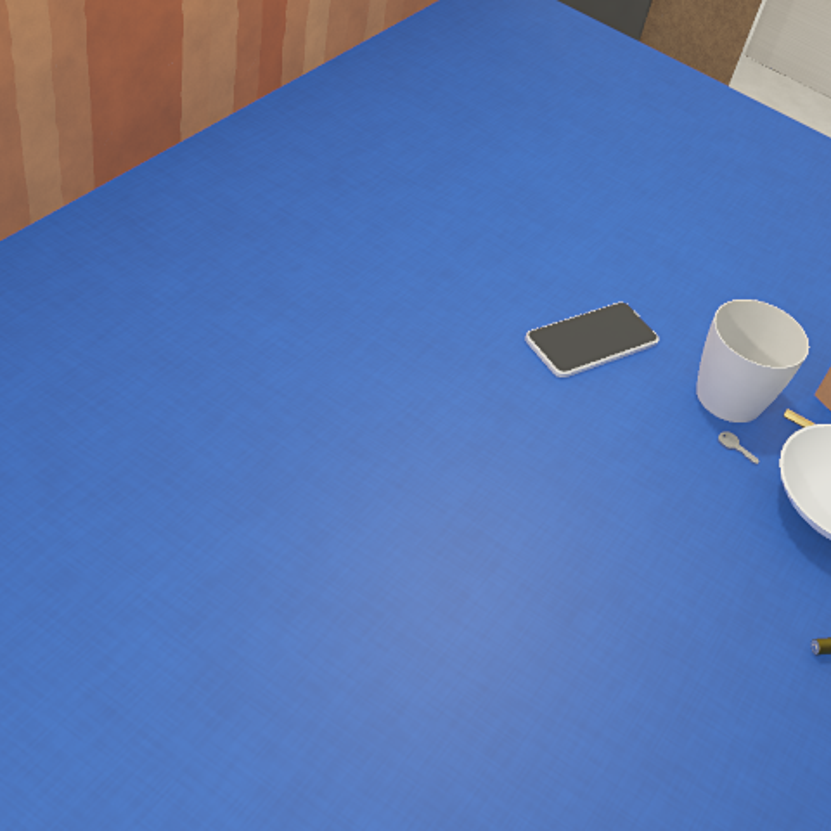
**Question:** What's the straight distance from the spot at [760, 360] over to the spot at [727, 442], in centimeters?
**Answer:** Approx. 11 cm.

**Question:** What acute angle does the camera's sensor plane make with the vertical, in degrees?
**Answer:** Approx. 46°.

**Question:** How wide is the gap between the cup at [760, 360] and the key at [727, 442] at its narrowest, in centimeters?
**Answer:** Approx. 2 cm.

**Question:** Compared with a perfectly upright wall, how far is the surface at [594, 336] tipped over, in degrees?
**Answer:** Approx. 90°.

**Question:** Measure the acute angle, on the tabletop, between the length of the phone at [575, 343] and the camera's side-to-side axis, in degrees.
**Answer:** Approx. 31°.

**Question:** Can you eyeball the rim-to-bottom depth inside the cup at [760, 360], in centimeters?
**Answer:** Approx. 9 cm.

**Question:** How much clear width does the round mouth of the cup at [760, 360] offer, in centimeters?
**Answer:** Approx. 10 cm.

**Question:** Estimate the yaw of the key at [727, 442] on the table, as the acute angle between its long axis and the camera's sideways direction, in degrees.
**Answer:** Approx. 46°.

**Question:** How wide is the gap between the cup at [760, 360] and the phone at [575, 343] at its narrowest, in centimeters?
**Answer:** Approx. 6 cm.

